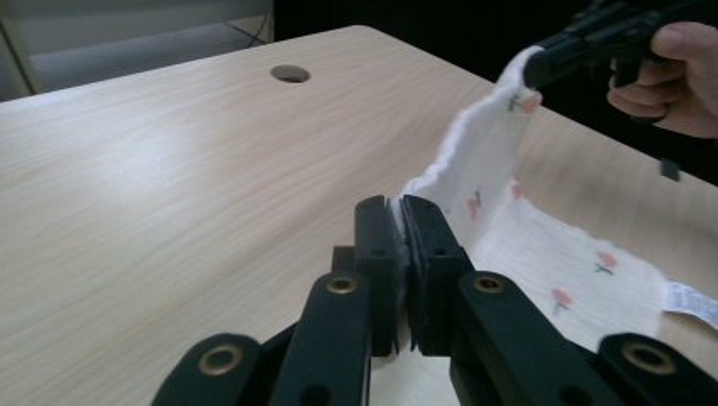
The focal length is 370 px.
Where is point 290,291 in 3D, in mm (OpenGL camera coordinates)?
(-43, -58, -237)

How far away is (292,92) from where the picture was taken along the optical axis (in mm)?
423

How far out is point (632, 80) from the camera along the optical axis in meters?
0.271

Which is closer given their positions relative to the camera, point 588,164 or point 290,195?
point 290,195

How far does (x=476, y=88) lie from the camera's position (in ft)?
1.715

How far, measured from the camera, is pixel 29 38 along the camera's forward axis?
1.026 metres

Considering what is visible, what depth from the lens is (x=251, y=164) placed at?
0.319 meters

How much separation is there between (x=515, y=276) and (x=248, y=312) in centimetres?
19.5

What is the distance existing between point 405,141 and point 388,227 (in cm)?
31.0

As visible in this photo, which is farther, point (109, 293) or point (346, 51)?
point (346, 51)

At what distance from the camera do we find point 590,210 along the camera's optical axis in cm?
35.9

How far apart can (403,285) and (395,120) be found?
349 millimetres

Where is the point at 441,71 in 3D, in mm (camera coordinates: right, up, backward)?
(124, 194, -543)

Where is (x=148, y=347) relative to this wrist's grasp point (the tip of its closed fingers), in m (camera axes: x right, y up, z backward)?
(-0.124, -0.072, -0.084)

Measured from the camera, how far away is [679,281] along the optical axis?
0.308 metres

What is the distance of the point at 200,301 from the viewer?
22.1cm

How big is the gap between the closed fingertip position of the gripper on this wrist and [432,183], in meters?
0.044

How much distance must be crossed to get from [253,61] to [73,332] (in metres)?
0.364

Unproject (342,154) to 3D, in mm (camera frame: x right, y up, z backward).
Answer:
(-14, 46, -352)

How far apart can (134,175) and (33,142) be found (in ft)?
0.294

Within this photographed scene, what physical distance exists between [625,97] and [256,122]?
328 millimetres

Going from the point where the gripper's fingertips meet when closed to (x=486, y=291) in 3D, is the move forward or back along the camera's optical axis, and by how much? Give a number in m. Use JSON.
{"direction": "back", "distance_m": 0.044}

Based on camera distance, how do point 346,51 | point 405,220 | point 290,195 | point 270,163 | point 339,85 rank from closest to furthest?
point 405,220 < point 290,195 < point 270,163 < point 339,85 < point 346,51

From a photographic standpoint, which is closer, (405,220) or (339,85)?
(405,220)

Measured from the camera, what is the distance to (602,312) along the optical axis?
0.270 metres

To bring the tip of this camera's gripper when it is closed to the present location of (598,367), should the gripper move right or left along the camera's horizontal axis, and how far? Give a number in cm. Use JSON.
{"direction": "right", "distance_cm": 2.7}

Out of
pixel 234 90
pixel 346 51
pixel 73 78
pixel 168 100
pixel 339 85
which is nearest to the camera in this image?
pixel 168 100
